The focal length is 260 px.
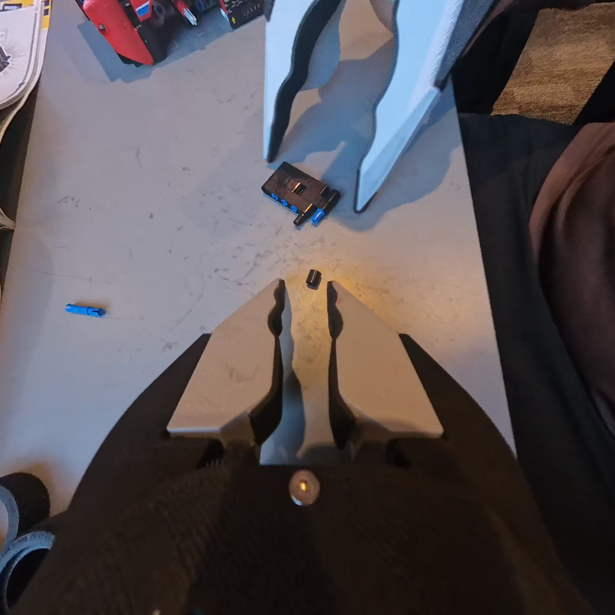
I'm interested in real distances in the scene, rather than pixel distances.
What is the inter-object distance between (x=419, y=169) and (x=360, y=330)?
135 mm

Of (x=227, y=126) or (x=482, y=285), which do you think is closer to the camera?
(x=482, y=285)

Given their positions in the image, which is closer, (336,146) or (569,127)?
(336,146)

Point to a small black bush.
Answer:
(313,279)

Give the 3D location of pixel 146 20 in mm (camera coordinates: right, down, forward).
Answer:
(-122, -217, 196)

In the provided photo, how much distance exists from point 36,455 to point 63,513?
0.135 feet

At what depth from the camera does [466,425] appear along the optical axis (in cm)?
6.5

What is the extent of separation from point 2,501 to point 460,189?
0.302m

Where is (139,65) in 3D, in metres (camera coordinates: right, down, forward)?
(-0.141, -0.202, 0.216)

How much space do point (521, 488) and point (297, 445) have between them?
0.335ft

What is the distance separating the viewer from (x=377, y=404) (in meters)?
0.070

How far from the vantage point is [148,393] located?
7.2 cm

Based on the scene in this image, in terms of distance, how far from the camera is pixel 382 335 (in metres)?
0.093

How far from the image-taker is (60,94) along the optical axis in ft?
0.713

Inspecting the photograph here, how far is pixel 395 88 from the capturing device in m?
0.118

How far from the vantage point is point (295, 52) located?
0.434ft

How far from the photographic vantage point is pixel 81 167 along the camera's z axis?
0.640 feet

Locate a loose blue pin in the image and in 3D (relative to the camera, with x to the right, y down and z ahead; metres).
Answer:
(85, 310), at (-0.137, 0.002, 0.159)
